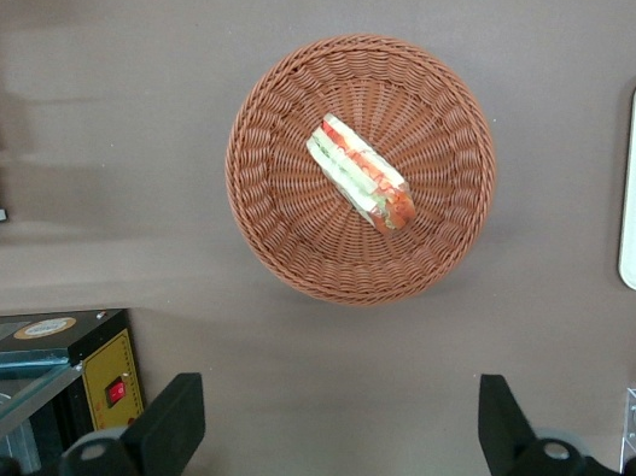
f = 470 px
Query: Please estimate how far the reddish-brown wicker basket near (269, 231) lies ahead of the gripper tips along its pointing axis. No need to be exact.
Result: 39 cm ahead.
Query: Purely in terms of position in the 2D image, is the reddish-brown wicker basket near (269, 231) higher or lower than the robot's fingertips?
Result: In the 2D image, the reddish-brown wicker basket near (269, 231) appears higher than the robot's fingertips.
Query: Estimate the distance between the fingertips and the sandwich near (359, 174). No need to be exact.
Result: 32 cm in a straight line.
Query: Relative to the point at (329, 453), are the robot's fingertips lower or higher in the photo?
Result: The robot's fingertips are higher in the photo.
